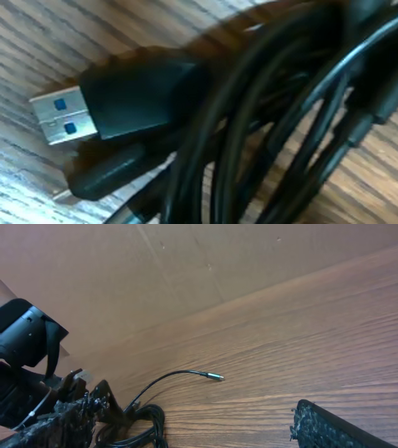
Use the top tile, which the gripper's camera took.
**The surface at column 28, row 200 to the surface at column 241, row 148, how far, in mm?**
~65 mm.

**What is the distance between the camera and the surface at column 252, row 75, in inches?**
~3 in.

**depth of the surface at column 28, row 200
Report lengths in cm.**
~11 cm.

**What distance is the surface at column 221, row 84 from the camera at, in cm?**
~9 cm.

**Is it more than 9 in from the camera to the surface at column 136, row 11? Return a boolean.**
False

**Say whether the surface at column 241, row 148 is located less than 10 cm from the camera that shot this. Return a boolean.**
True

